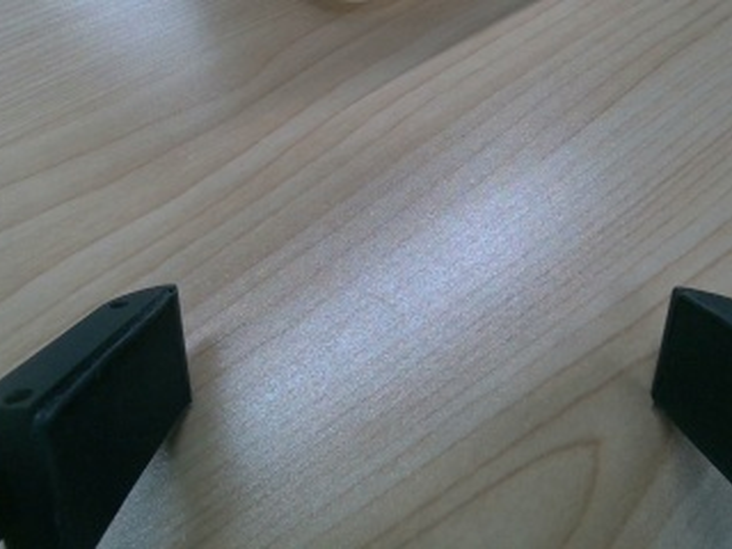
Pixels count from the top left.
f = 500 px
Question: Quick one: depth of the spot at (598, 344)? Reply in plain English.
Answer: About 10.2 cm from the camera.

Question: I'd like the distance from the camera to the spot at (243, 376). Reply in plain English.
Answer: Depth: 10.1 cm.

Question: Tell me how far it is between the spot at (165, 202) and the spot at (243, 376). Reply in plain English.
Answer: I get 4.9 cm.

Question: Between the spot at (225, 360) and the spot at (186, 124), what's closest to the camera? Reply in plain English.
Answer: I'd say the spot at (225, 360).

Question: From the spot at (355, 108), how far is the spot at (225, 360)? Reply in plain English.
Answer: That's roughly 7.4 cm.

